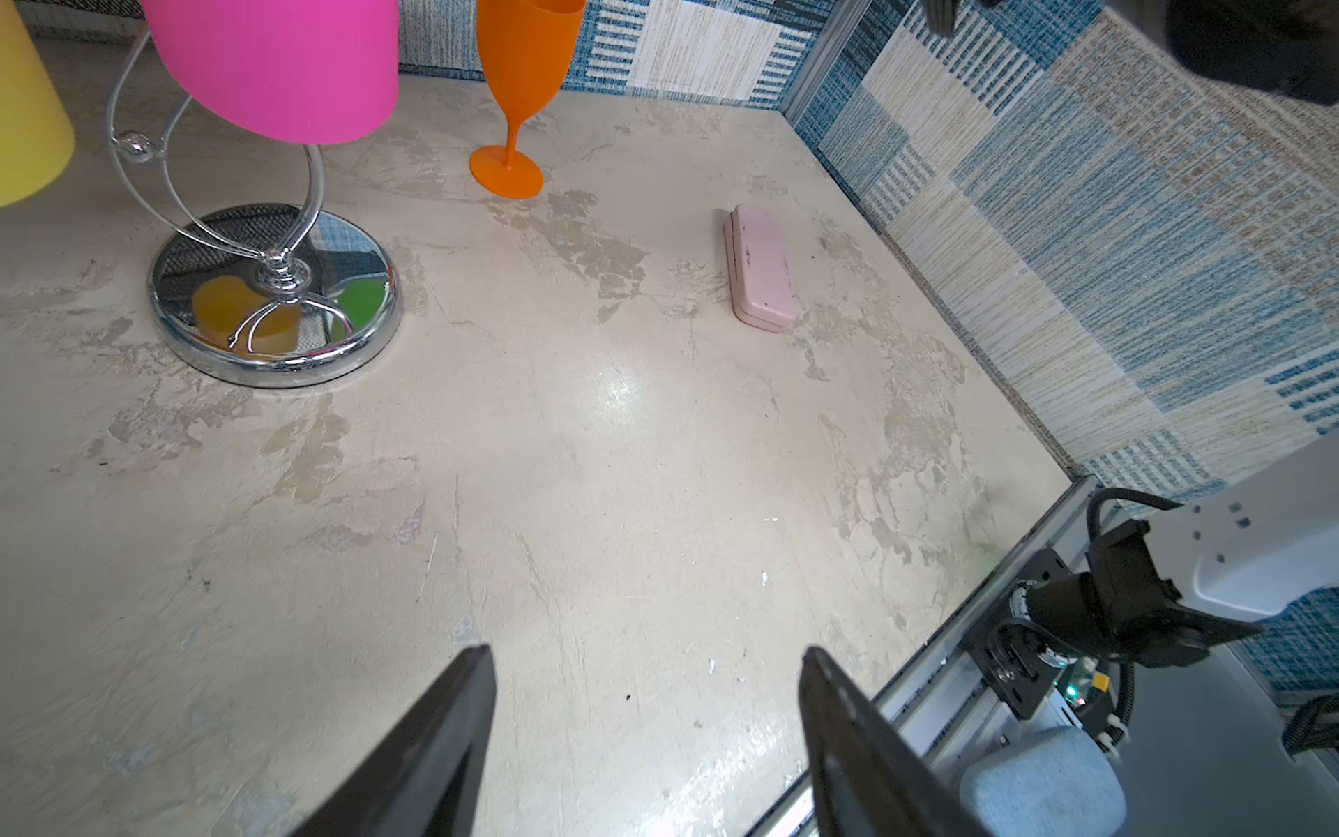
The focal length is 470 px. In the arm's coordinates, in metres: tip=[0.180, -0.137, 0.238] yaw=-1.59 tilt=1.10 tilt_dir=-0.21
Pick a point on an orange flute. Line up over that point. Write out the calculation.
Orange flute: at (527, 30)
Going straight down, the gripper lands at: (510, 722)
Gap right in the picture: about -0.073 m (as if seen from straight overhead; perspective puts the point's pixel right of the landing spot)
Gap up in the picture: about 0.405 m
Picture right, in the arm's axes = (cos(yaw), sin(yaw)) = (cos(-1.59), sin(-1.59)) = (-0.019, -1.000)
Picture up, in the arm's axes = (-sin(yaw), cos(yaw)) = (1.000, -0.019)
Move = gap right * picture right + gap up * picture up = -0.073 * (-0.019, -1.000) + 0.405 * (1.000, -0.019) = (0.406, 0.065) m
Goal = tip + move = (0.180, -0.137) + (0.406, 0.065) = (0.586, -0.072) m
Length of the move = sqrt(0.406^2 + 0.065^2) = 0.411 m
Lined up to begin with (within 0.02 m)? 0.411 >= 0.02, so no
